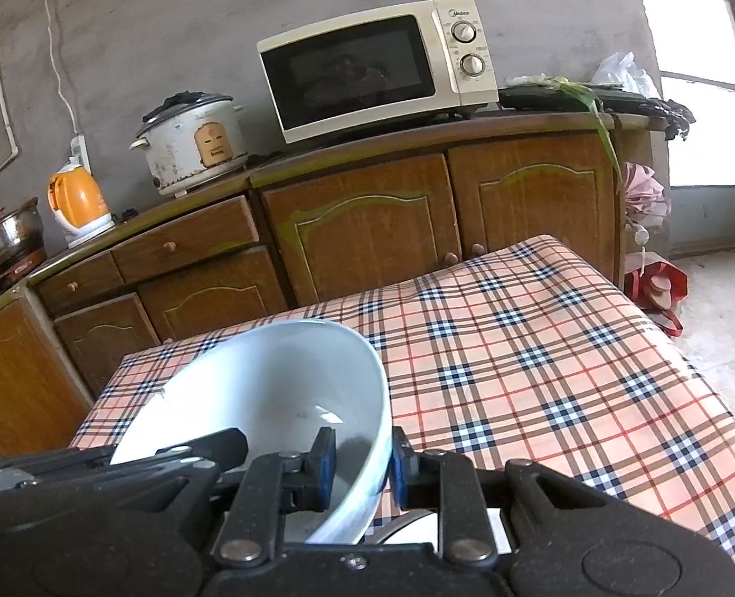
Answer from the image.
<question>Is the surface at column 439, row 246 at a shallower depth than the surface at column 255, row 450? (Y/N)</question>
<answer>N</answer>
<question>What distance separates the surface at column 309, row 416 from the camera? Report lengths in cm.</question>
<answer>Approximately 16.5 cm</answer>
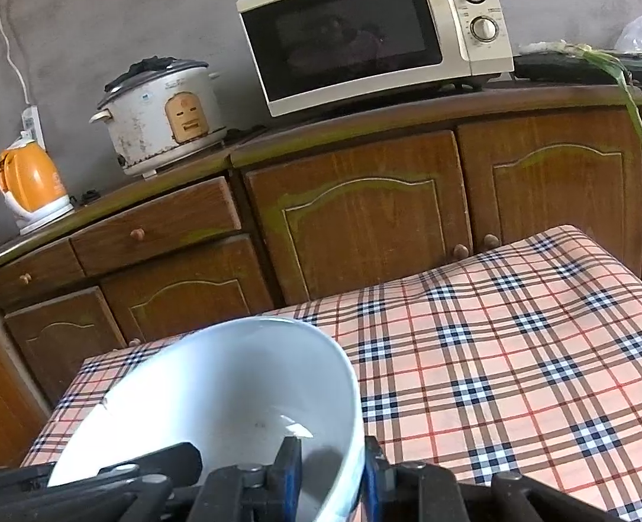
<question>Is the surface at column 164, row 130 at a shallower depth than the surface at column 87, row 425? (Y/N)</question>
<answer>N</answer>
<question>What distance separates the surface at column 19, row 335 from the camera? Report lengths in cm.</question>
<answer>Approximately 95.8 cm</answer>
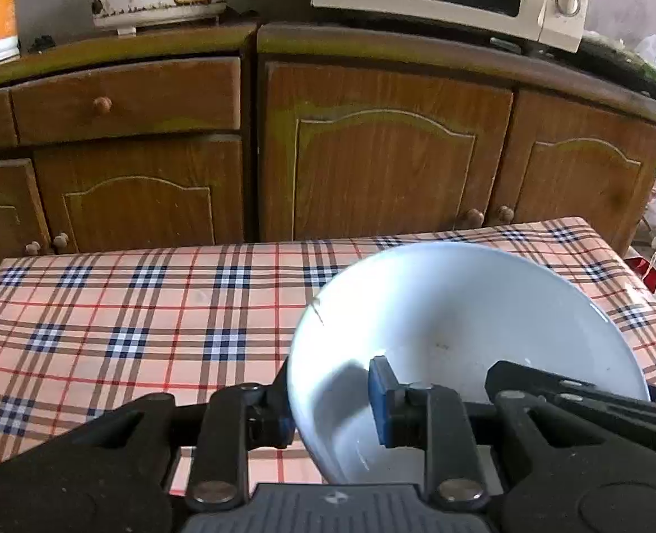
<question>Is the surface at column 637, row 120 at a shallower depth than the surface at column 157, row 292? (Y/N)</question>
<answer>N</answer>
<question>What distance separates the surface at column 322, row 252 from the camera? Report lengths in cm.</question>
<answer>Approximately 51.3 cm</answer>
